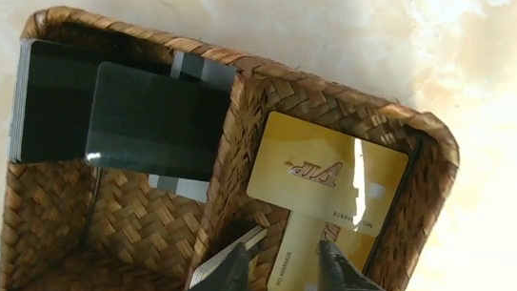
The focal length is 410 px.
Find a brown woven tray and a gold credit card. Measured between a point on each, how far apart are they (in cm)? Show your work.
Brown woven tray: pixel (111, 278), depth ≈ 26.8 cm
Gold credit card: pixel (325, 174), depth ≈ 25.2 cm
Offset across the image ≈ 15.3 cm
Depth offset = 26.8 − 25.2 = 1.6 cm
Straight-line distance = √(offset across the image² + depth offset²) = √(15.3² + 1.6²) = 15.4 cm
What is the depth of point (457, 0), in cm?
22.5
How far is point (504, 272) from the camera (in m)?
0.262
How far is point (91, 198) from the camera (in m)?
0.277
